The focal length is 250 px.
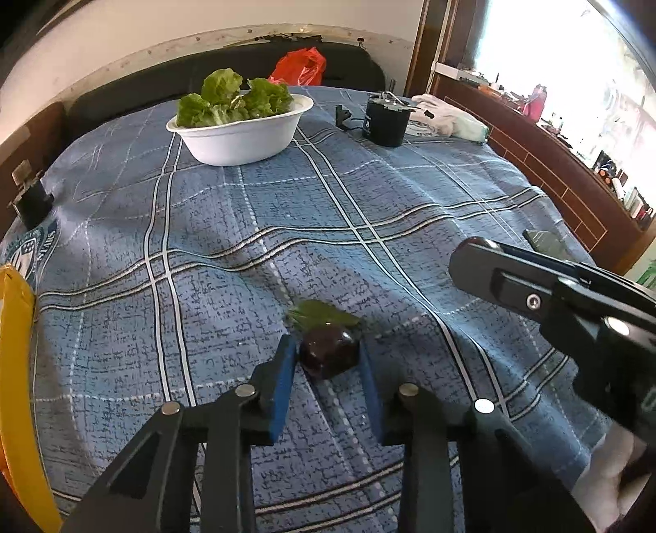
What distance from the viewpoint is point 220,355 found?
12.1cm

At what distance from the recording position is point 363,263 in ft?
0.510

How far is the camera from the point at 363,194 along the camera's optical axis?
210 millimetres

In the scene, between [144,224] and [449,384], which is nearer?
[449,384]

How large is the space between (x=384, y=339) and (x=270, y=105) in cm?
24.8

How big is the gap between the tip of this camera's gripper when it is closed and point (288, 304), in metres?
0.030

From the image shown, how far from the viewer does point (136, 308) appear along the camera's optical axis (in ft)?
0.413

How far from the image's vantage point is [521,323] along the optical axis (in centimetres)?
14.9

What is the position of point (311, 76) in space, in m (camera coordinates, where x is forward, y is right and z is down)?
(0.668, -0.053, -0.687)

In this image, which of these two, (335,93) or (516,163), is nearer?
(335,93)

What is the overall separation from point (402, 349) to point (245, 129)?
0.656ft

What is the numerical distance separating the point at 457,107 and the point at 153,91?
152.4cm

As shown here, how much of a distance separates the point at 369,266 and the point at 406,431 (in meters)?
0.106

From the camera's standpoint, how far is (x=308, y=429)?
10.4cm

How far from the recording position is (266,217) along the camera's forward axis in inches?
6.78

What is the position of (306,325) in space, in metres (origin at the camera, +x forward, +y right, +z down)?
(0.128, -0.011, 0.026)

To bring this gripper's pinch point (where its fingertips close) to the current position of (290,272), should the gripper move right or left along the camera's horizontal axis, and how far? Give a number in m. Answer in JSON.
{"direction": "left", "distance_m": 0.022}

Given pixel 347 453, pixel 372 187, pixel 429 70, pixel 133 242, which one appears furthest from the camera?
pixel 429 70

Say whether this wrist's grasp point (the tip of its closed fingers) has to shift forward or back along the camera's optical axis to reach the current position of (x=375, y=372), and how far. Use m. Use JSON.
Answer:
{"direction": "back", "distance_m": 0.043}

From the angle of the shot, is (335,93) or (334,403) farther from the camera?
(335,93)

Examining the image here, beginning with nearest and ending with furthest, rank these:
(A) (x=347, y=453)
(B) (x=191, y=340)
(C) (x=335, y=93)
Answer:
(A) (x=347, y=453)
(B) (x=191, y=340)
(C) (x=335, y=93)

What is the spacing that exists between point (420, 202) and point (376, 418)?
187mm

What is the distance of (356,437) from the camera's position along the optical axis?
0.339ft

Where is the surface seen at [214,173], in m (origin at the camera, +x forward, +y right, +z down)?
(0.205, -0.105, -0.095)

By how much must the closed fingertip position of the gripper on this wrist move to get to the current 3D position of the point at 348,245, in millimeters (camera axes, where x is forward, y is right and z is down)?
(37, 14, -55)

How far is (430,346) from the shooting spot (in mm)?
124
